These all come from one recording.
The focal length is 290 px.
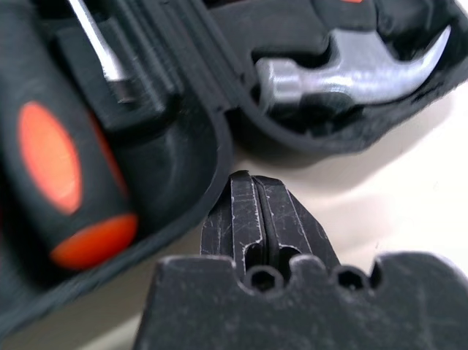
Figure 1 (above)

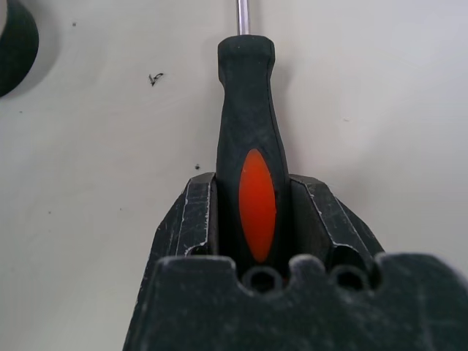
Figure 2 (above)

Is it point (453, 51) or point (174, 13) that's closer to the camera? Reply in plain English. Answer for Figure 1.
Depth-wise, of point (453, 51) and point (174, 13), the nearer is point (174, 13).

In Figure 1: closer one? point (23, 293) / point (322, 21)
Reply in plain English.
Between point (23, 293) and point (322, 21), the one more in the foreground is point (23, 293).

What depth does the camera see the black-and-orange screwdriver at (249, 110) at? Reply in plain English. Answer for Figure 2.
The z-distance from the camera to the black-and-orange screwdriver at (249, 110) is 100 millimetres.

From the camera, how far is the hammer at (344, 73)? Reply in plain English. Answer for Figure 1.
From where the picture was taken, the hammer at (344, 73) is about 114 millimetres away.

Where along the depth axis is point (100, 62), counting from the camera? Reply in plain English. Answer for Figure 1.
The z-distance from the camera to point (100, 62) is 98 millimetres.

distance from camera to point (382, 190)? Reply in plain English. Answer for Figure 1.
The z-distance from the camera to point (382, 190) is 121 millimetres.

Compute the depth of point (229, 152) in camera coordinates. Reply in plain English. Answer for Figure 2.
The camera is separated from point (229, 152) by 95 millimetres.

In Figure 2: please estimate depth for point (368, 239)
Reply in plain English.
Point (368, 239) has a depth from the camera of 64 millimetres.

